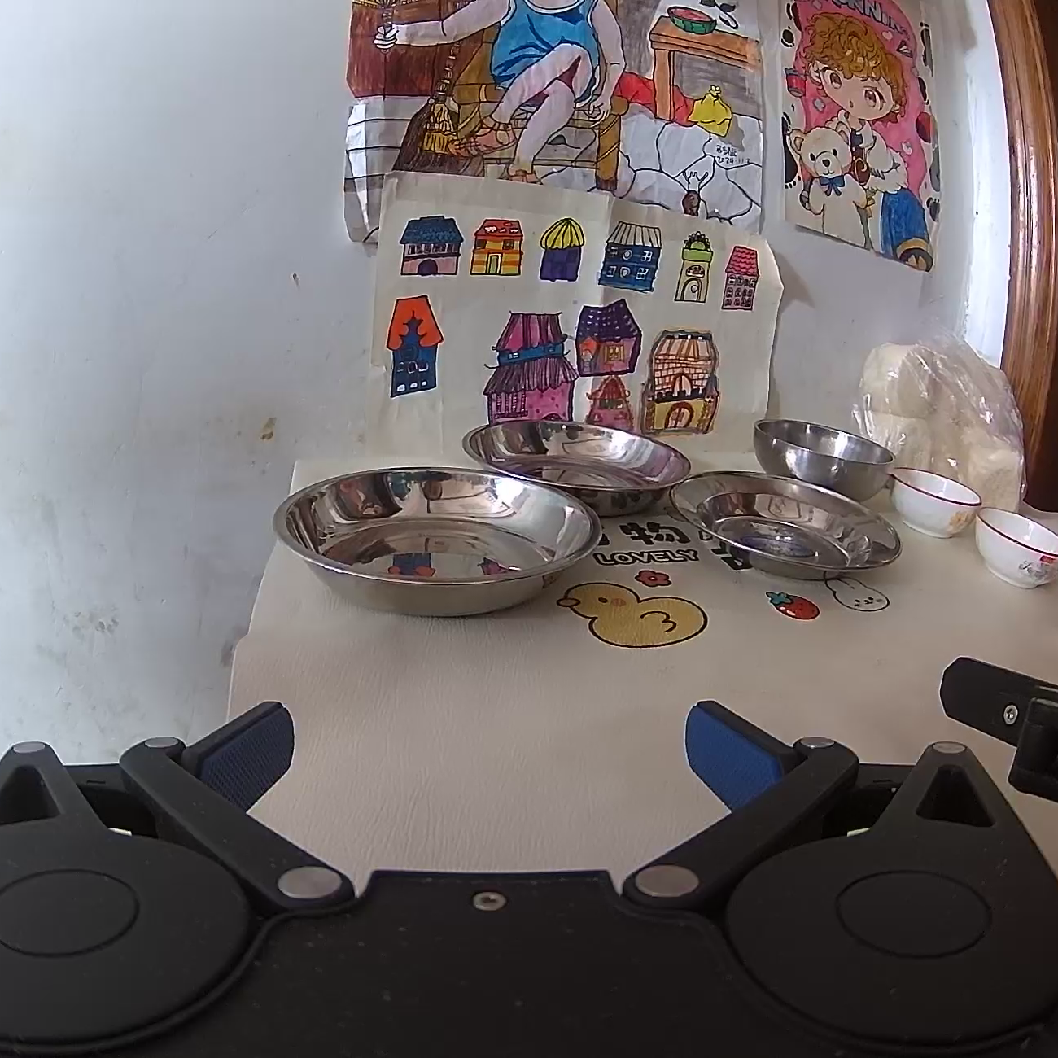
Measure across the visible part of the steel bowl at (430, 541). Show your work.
Real size ≈ 14.8 cm
Edges: (277, 534), (592, 549)
Apparent size = √((592 - 277)² + (549 - 534)²) = 315 px
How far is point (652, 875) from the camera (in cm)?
6.0
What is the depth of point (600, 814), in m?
0.18
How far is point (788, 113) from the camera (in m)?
0.42
